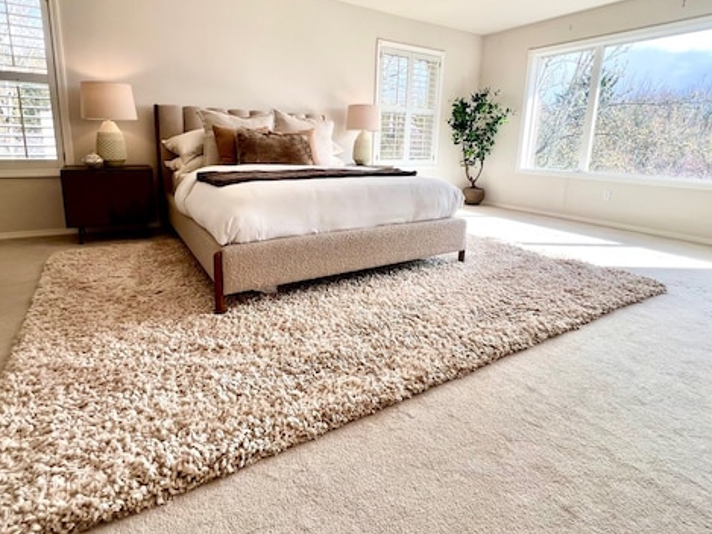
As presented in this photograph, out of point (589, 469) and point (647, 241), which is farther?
point (647, 241)

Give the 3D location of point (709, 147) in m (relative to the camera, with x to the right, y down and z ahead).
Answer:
(3.38, -1.16, 3.87)

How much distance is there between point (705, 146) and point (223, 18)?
4.81 meters

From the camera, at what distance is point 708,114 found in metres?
3.84

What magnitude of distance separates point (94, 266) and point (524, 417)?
2.63m

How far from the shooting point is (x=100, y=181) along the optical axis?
3.01 meters

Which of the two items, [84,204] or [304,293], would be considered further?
[84,204]

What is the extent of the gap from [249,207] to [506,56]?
4.98m

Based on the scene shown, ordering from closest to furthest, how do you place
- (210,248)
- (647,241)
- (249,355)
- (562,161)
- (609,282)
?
1. (249,355)
2. (210,248)
3. (609,282)
4. (647,241)
5. (562,161)

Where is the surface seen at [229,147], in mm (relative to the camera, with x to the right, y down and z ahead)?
(-1036, -980, 3113)

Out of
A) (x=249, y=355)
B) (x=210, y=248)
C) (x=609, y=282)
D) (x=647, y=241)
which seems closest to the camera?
(x=249, y=355)

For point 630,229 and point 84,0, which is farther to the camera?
point 630,229

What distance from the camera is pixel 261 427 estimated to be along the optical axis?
1212 millimetres

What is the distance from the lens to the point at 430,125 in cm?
540

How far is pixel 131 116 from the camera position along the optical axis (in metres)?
3.02

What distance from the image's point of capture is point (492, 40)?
5424 millimetres

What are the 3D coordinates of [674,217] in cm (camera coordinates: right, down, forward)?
(319, -52, 410)

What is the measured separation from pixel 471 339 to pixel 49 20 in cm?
393

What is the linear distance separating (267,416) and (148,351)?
0.66m

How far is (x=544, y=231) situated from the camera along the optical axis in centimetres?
413

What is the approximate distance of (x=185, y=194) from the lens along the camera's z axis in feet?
8.37

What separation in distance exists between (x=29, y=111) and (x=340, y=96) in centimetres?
299

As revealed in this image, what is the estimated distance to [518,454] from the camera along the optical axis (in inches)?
48.2
